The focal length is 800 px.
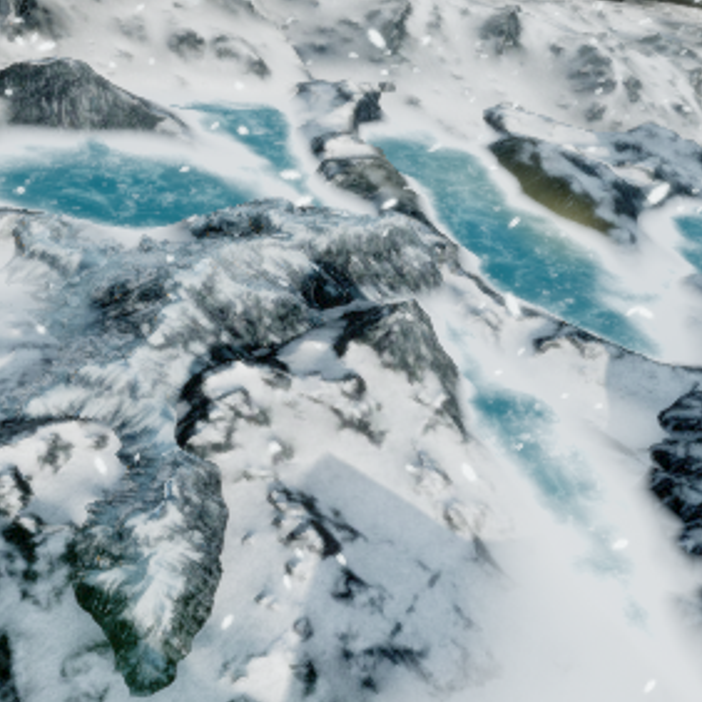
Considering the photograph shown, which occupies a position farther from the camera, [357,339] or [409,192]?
[409,192]

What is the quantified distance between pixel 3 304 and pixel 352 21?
847 centimetres

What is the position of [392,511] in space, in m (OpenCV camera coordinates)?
(0.28, 0.97, 4.91)

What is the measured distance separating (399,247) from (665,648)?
13.4 ft

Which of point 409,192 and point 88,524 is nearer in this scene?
point 88,524

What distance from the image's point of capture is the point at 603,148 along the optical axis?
11527mm

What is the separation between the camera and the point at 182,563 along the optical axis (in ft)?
13.7

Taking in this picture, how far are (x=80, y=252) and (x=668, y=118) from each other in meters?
10.7

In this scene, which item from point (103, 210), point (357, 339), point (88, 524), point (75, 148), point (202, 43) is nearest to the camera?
point (88, 524)

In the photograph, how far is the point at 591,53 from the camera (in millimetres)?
13470

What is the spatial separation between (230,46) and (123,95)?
2365 mm

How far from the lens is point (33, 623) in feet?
12.9

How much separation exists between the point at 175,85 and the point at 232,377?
6.33 metres

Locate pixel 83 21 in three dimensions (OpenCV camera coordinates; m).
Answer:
(-3.24, -4.13, 10.30)

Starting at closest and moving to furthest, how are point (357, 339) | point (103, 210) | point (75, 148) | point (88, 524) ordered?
point (88, 524), point (357, 339), point (103, 210), point (75, 148)

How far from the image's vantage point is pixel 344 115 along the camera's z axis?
34.1 feet

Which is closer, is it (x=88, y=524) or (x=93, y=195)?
(x=88, y=524)

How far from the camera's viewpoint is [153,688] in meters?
3.77

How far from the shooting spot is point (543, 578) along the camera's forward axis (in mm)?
4905

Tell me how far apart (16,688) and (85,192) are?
5.65m

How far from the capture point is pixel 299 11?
12828mm

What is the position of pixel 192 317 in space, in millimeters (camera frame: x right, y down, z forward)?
(-1039, -244, 5647)

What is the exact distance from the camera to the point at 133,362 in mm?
5249
